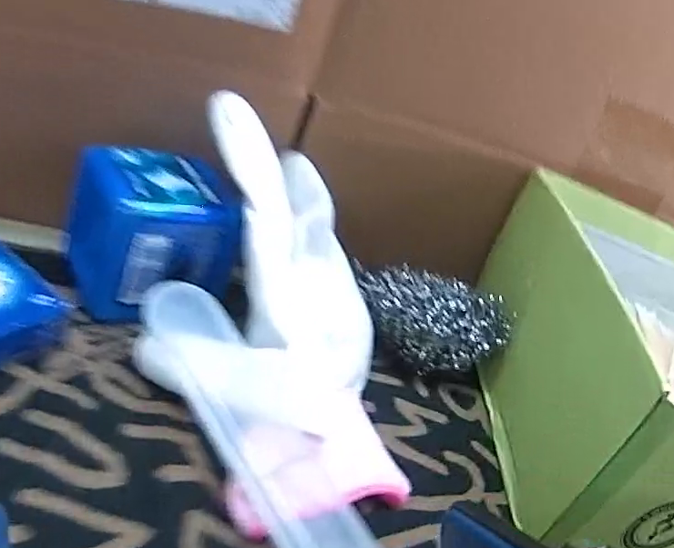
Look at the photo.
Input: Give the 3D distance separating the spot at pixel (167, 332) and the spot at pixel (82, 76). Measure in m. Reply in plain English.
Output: The 3D distance between the spot at pixel (167, 332) and the spot at pixel (82, 76) comes to 0.121 m.
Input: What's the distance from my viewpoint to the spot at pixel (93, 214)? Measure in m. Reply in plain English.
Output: Along the camera's viewing axis, the spot at pixel (93, 214) is 0.252 m out.
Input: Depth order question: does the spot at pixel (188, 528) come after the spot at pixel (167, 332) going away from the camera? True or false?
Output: False.
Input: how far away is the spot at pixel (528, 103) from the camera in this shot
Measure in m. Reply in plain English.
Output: From the viewpoint of this photo, the spot at pixel (528, 103) is 0.312 m away.
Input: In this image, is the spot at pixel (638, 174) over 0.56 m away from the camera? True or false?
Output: False.
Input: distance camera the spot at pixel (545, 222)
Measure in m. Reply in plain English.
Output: The spot at pixel (545, 222) is at a depth of 0.303 m.
